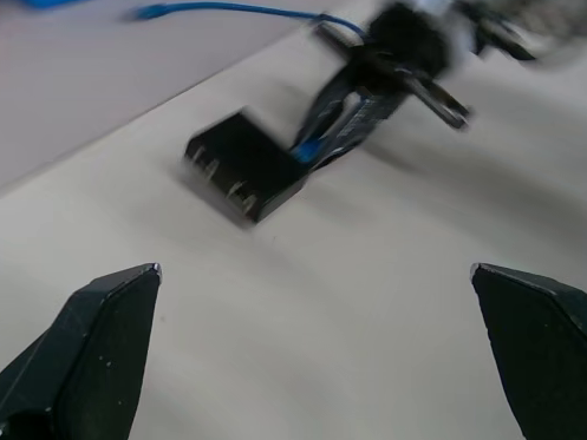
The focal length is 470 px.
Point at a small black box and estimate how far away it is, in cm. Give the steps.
Pixel: (258, 176)
Endpoints: (219, 190), (271, 138)
Apparent size = √((271 - 219)² + (190 - 138)²) = 74 px
Actual size ≈ 4.4 cm
Distance = focal length × actual size / apparent size = 470 × 4.4 / 74 = 27.9 cm
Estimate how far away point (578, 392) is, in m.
0.07
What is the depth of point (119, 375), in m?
0.08
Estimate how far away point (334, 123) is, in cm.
28.8
